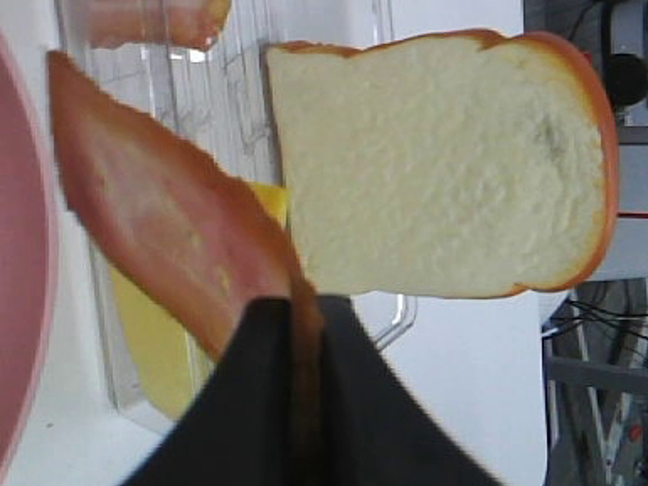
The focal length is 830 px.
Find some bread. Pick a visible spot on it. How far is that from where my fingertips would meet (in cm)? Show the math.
Where the fingertips would meet: pixel (292, 355), depth ≈ 12.1 cm
Bread: pixel (451, 158), depth ≈ 31.3 cm
Ahead = object depth − fingertip depth = 31.3 − 12.1 = 19.2 cm
Right of the fingertips ≈ 6.0 cm
Down from the fingertips ≈ -2.4 cm
Total distance = √(ahead² + right² + down²) = √(19.2² + 6.0² + (-2.4)²) = 20.3 cm
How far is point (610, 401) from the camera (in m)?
2.929
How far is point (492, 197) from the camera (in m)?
0.308
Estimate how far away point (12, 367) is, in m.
0.224
